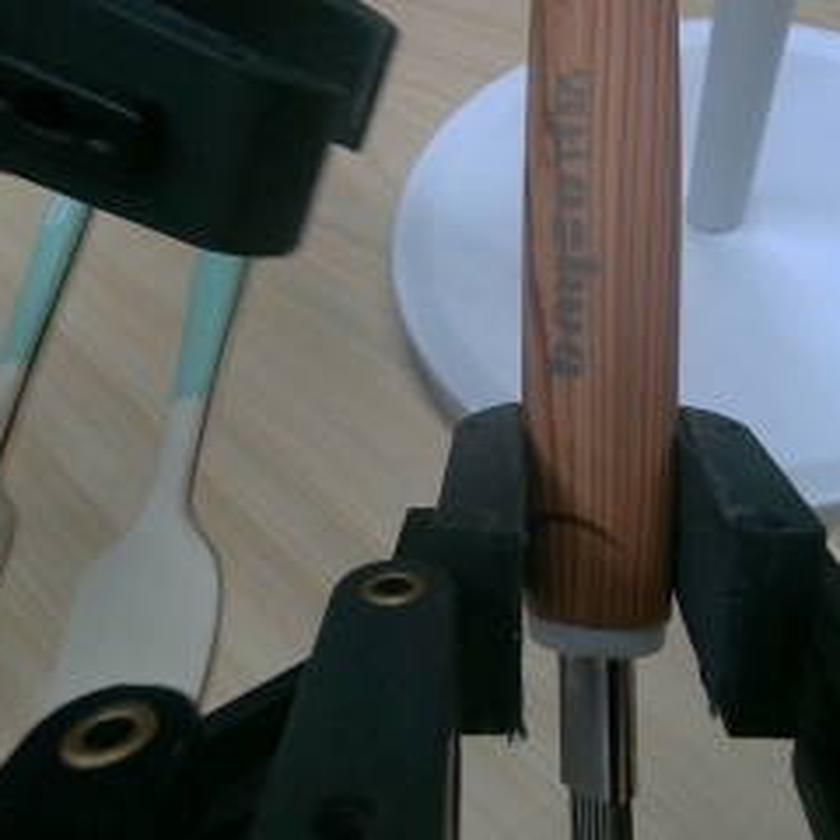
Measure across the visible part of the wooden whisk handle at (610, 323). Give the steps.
Physical size ≈ 1.7 cm
Edge pixels: (522, 322), (676, 325)
Size in pixels = √((676 − 522)² + (325 − 322)²) = 154 px
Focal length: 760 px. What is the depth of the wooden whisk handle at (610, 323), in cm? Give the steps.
Depth = focal length × physical size ÷ size in pixels = 760 × 1.7 ÷ 154 = 8.4 cm
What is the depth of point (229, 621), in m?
0.197
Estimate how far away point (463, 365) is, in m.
0.220
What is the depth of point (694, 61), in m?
0.282
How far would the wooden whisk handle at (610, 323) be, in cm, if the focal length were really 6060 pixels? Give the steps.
Depth = focal length × physical size ÷ size in pixels = 6060 × 1.7 ÷ 154 = 66.9 cm
